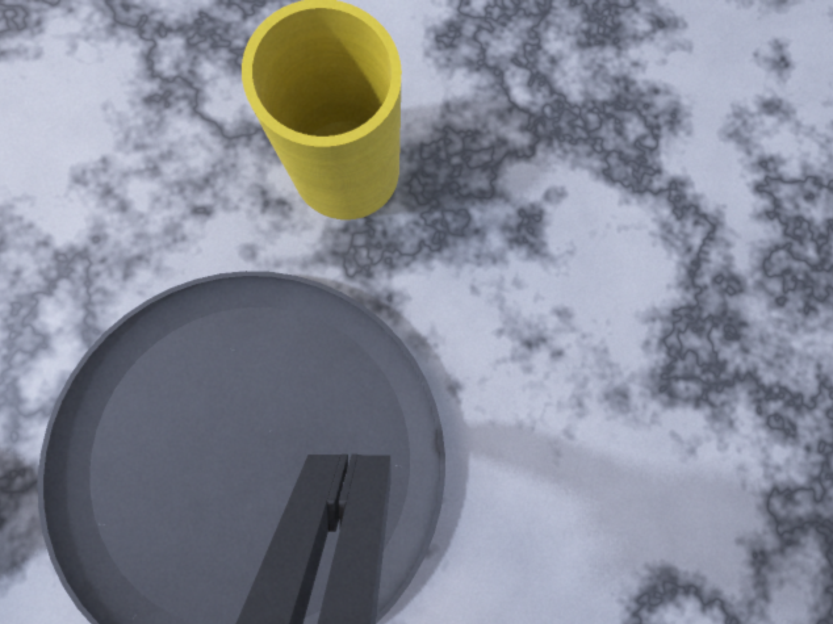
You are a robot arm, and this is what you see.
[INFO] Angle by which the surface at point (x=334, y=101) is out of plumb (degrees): 0°
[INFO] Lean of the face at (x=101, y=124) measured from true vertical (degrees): 90°
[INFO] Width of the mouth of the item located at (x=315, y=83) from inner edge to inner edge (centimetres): 4.0 cm
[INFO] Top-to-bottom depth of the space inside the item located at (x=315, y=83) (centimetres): 6.3 cm
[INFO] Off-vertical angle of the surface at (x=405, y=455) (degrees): 87°
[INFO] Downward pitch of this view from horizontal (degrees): 82°
